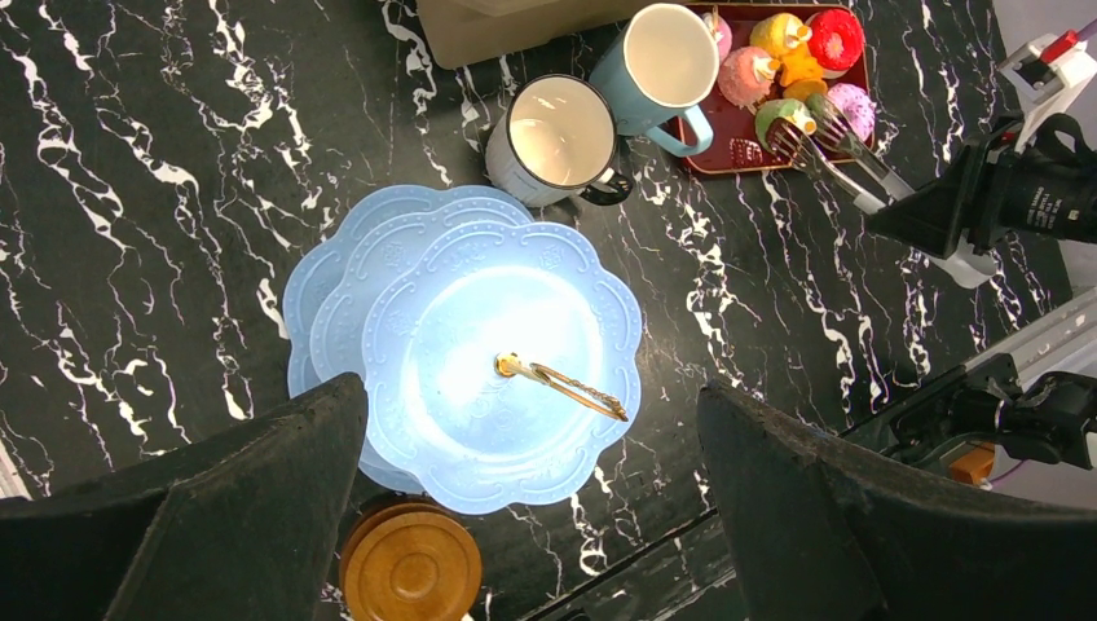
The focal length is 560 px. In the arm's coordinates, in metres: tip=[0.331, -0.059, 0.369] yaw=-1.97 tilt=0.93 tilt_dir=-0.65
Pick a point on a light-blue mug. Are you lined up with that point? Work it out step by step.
Light-blue mug: pixel (652, 78)
Where the gripper would land if it went straight down: (446, 353)
Error right in the picture ≈ 0.175 m
Error up in the picture ≈ 0.205 m
Picture right, in the arm's axes = (cos(yaw), sin(yaw)) = (cos(-1.97), sin(-1.97)) = (-0.389, -0.921)
Picture up, in the arm's axes = (-sin(yaw), cos(yaw)) = (0.921, -0.389)
Move = error right × picture right + error up × picture up = 0.175 × (-0.389, -0.921) + 0.205 × (0.921, -0.389) = (0.121, -0.241) m
Goal = tip + move = (0.331, -0.059) + (0.121, -0.241) = (0.452, -0.300) m
Distance to move = √(0.121² + (-0.241)²) = 0.270 m
Lined up (within 0.02 m)? 0.270 ≥ 0.02, so no
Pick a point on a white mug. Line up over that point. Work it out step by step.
White mug: pixel (554, 136)
Where the gripper would land if it went straight down: (446, 353)
Error right in the picture ≈ 0.098 m
Error up in the picture ≈ 0.155 m
Picture right, in the arm's axes = (cos(yaw), sin(yaw)) = (cos(-1.97), sin(-1.97)) = (-0.389, -0.921)
Picture up, in the arm's axes = (-sin(yaw), cos(yaw)) = (0.921, -0.389)
Move = error right × picture right + error up × picture up = 0.098 × (-0.389, -0.921) + 0.155 × (0.921, -0.389) = (0.105, -0.151) m
Goal = tip + move = (0.331, -0.059) + (0.105, -0.151) = (0.436, -0.210) m
Distance to move = √(0.105² + (-0.151)²) = 0.184 m
Already lined up (within 0.02 m)? 0.184 ≥ 0.02, so no
